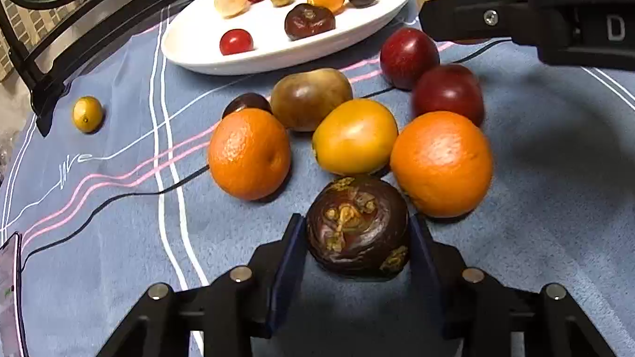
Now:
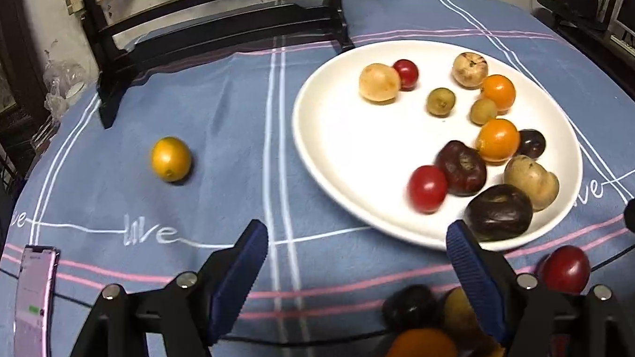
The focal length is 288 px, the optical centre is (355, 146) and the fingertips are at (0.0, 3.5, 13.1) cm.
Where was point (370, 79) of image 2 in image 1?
out of view
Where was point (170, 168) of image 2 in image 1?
[86, 116]
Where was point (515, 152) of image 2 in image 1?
[348, 0]
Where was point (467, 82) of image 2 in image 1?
out of view
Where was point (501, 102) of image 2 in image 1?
out of view
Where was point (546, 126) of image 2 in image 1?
out of view
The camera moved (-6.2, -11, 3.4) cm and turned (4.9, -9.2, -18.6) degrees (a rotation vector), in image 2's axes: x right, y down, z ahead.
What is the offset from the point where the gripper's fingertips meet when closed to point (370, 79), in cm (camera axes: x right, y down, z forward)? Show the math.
In image 1: out of view, so can't triangulate
Depth by eye ~ 26.0 cm
Right of the camera ~ 1.4 cm
Down from the camera ~ -6.2 cm
From the fingertips = (right, down, depth) - fingertips = (1.4, -6.2, 26.0) - (0.0, 3.5, 13.1) = (1.4, -9.7, 12.9) cm
Is that point where the fingertips would close? no
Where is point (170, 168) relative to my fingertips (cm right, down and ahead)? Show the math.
In image 1: (86, 116)
Lens distortion: too large to triangulate
Depth by eye ~ 20.1 cm
Right of the camera ~ -15.2 cm
Down from the camera ~ 1.8 cm
From the fingertips = (right, down, depth) - fingertips = (-15.2, 1.8, 20.1) - (0.0, 3.5, 13.1) = (-15.2, -1.7, 7.0) cm
Is that point where the fingertips would close? no
